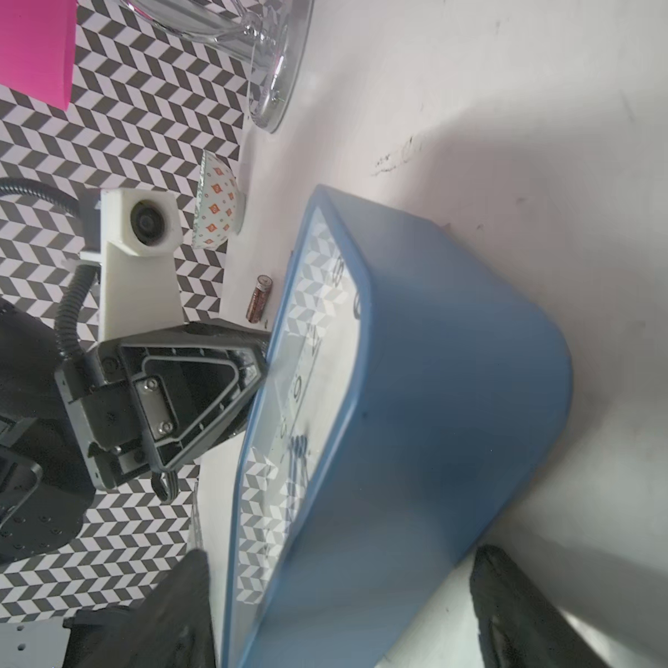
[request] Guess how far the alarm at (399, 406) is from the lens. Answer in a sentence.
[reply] The camera's distance to the alarm at (399, 406) comes out to 6.5cm.
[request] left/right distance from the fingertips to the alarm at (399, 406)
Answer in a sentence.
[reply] Compared with the fingertips, the alarm at (399, 406) sits off to the side by 1.5cm to the right.
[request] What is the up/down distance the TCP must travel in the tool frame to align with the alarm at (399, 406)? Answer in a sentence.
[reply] According to the wrist camera, the alarm at (399, 406) sits relative to the claw's center line at 4.9cm up.
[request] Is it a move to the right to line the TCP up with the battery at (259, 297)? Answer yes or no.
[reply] No
